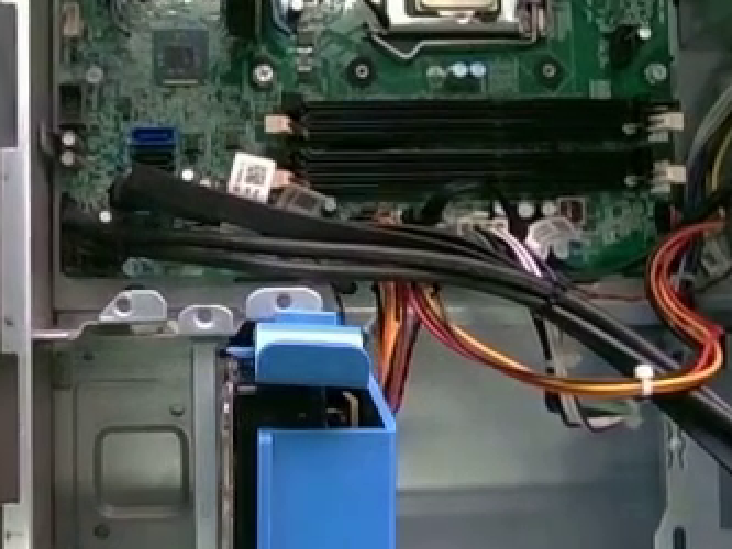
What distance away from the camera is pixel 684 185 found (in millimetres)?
358

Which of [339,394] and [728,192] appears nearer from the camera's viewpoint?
[339,394]

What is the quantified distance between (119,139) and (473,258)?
0.469 feet

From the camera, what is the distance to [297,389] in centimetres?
12.8

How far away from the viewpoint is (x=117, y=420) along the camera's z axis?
335mm

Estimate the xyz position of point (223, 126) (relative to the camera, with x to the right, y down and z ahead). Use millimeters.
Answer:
(-56, -58, 334)

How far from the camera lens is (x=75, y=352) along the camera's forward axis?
0.334m

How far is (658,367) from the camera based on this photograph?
278mm

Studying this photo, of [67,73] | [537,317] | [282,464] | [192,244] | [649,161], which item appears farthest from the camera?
[649,161]

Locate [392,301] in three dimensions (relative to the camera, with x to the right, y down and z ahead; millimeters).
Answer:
(8, 9, 286)

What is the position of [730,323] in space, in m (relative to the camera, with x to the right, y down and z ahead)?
(0.128, 0.018, 0.330)

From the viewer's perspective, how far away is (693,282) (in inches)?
13.55

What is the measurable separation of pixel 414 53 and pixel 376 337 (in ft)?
0.401

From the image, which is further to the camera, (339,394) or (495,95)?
(495,95)

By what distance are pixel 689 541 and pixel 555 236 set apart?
116 millimetres

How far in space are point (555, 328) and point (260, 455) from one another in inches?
7.64

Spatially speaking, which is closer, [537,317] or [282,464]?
[282,464]

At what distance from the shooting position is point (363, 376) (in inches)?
5.05

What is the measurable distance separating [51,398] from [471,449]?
0.169 metres

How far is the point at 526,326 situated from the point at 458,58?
111 millimetres

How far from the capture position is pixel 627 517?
37.0 centimetres

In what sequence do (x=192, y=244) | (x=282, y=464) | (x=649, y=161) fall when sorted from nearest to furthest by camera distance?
(x=282, y=464)
(x=192, y=244)
(x=649, y=161)

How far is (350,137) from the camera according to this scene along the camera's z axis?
1.109 feet
